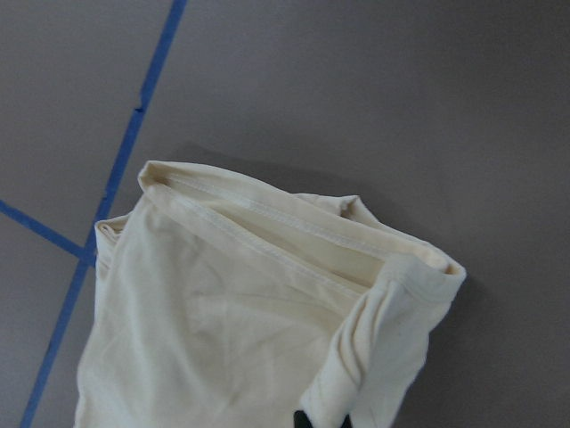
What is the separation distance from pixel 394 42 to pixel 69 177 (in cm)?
26.0

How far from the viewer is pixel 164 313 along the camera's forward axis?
0.892 ft

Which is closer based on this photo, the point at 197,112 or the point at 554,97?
the point at 554,97

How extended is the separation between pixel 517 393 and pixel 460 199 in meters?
0.131

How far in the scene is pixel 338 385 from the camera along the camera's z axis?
0.160 m

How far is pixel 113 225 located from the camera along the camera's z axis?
30.1 centimetres

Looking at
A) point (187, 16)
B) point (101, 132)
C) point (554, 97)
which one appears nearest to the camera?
point (554, 97)

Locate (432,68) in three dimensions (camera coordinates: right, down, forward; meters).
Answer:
(0.090, -0.089, 0.254)

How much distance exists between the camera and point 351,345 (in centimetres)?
16.9

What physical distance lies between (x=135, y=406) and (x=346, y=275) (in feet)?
0.536

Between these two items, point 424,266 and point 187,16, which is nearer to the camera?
point 424,266

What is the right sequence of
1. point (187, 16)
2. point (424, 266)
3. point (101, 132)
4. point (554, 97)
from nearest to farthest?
1. point (424, 266)
2. point (554, 97)
3. point (187, 16)
4. point (101, 132)

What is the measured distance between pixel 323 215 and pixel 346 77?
93 millimetres

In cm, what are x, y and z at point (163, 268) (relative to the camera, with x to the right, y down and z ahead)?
(-8.2, 3.8, 27.6)

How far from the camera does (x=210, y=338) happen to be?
269 mm

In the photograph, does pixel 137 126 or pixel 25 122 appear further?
pixel 25 122

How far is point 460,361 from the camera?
271mm

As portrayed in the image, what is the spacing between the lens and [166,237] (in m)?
0.278

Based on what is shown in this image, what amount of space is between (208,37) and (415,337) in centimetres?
23.2

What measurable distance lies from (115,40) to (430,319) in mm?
282

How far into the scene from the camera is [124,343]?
0.279 m

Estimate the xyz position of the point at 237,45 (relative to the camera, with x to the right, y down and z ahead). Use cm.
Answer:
(-3.3, -11.4, 28.0)

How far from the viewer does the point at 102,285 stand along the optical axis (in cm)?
29.6
